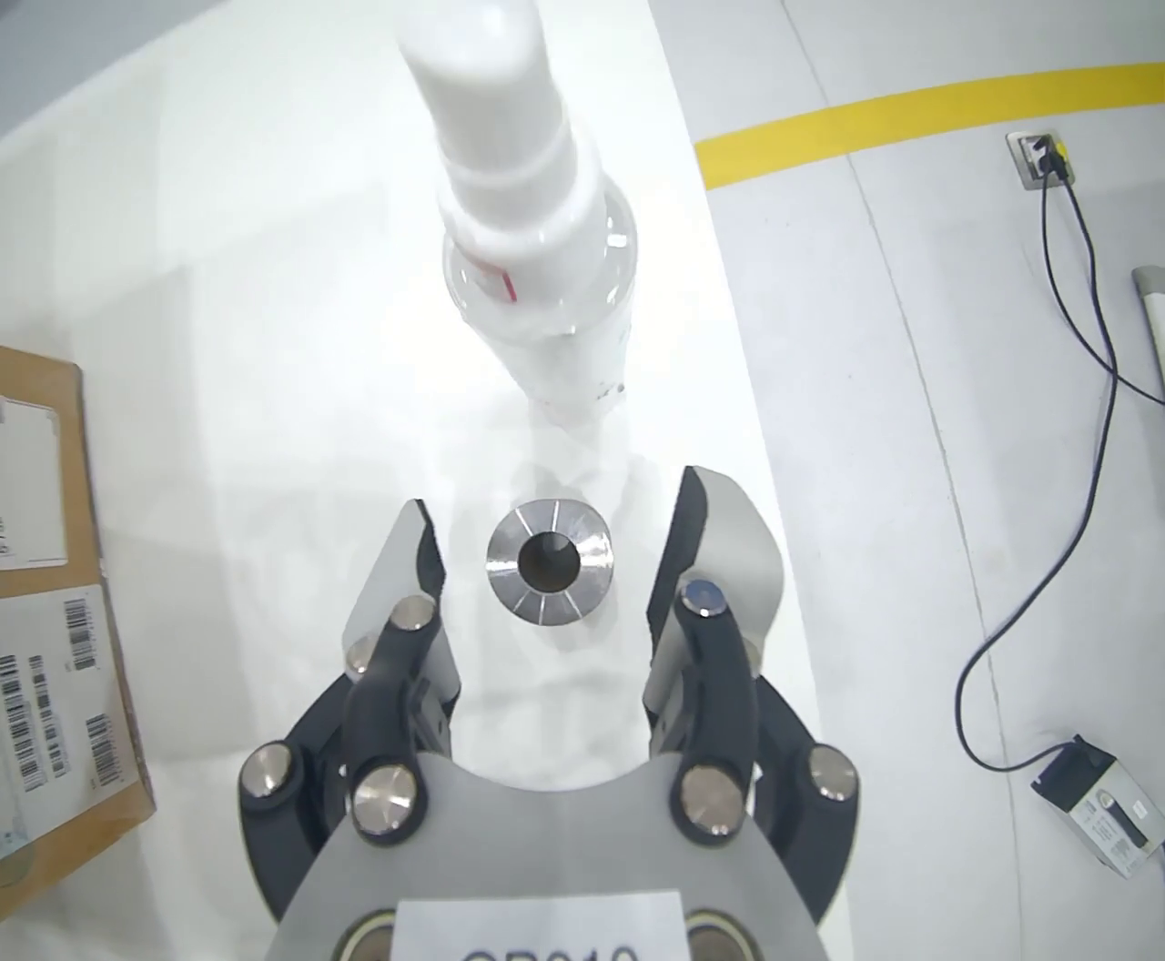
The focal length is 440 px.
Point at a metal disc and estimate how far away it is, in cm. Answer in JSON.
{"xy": [548, 555], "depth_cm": 13.1}
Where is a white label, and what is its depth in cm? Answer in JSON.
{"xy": [612, 925], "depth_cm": 5.1}
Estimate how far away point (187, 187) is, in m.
0.197
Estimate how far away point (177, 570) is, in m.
0.202
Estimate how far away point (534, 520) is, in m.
0.126
